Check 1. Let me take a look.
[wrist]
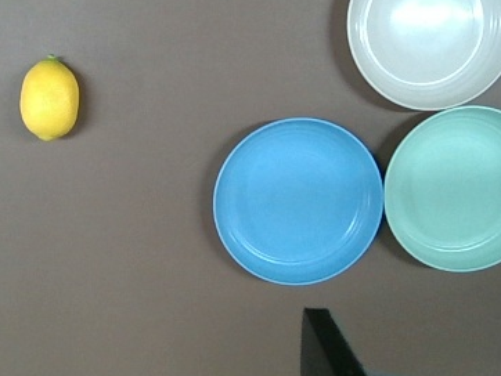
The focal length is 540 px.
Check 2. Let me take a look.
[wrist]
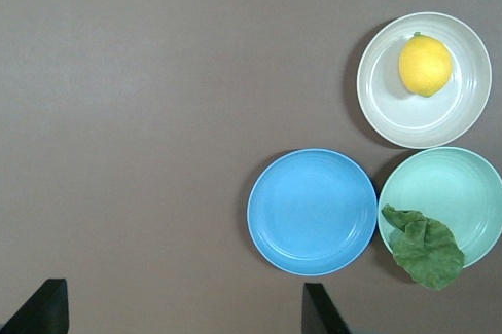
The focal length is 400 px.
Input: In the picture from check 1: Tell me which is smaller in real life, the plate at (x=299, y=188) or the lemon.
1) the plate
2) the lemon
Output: 2) the lemon
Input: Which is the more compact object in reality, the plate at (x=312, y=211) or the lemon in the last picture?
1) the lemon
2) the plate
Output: 1) the lemon
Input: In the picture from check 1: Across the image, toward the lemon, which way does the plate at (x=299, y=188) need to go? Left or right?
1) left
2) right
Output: 1) left
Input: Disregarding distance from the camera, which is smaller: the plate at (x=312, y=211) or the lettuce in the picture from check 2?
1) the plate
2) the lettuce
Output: 2) the lettuce
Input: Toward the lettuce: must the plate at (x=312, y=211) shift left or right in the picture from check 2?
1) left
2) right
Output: 2) right
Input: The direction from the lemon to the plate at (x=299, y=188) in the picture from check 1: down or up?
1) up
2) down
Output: 2) down
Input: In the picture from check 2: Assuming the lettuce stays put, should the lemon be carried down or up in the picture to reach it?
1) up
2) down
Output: 2) down
